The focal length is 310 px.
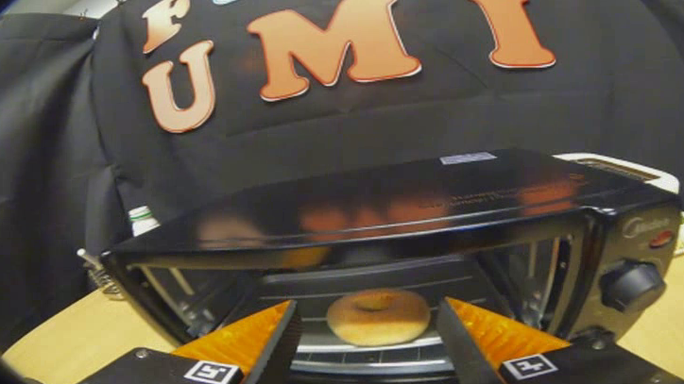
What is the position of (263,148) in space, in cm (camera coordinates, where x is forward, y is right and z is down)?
(81.6, -21.6, -13.5)

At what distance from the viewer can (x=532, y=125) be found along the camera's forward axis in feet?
2.115

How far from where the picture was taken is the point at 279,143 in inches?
31.58

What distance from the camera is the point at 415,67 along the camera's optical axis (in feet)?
2.191

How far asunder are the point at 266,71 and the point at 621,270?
834mm

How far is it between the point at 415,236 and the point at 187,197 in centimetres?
99.6

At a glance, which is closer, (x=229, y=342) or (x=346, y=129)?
(x=229, y=342)

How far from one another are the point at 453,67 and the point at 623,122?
51.9 centimetres

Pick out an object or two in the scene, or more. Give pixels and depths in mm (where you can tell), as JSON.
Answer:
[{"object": "open toaster oven", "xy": [415, 225], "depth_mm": 123}, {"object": "bagel", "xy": [378, 315]}]

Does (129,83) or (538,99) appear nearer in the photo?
(538,99)

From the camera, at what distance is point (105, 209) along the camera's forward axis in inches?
33.35

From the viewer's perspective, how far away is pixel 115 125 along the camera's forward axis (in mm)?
885

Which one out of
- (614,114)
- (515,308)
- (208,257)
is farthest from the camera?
(614,114)

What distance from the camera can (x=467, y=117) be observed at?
26.76 inches

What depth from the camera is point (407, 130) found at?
72.2cm

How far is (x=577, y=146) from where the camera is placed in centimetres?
62.8

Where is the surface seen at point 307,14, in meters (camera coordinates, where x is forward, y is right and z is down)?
(0.671, -0.099, -0.525)

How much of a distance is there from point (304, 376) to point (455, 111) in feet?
2.276
